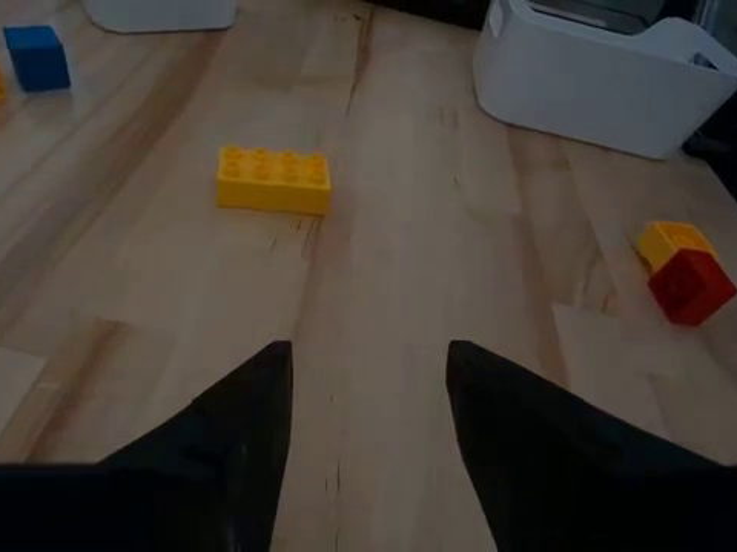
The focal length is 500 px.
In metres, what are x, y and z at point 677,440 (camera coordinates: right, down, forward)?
(0.146, 0.078, 0.245)

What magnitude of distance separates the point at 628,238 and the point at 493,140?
12.7 cm

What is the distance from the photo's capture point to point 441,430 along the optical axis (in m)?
0.215

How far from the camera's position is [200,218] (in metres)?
0.267

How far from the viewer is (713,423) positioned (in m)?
0.257

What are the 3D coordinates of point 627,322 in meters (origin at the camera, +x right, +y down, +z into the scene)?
(0.147, 0.027, 0.295)

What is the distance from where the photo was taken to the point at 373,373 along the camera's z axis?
0.227 m

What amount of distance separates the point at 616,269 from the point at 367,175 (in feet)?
0.559

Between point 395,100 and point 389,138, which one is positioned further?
point 395,100

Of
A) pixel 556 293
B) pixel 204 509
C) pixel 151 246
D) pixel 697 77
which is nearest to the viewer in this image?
pixel 204 509

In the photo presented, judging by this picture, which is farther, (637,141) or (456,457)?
(637,141)

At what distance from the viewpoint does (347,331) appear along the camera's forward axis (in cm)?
24.0

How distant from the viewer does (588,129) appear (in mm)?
434

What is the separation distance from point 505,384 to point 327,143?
0.293 m

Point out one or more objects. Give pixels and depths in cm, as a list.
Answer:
- long yellow brick (275,178): 27.7 cm

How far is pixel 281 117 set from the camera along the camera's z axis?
36.0 centimetres

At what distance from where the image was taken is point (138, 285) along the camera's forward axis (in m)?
0.226

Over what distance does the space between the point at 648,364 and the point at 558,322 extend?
0.050m
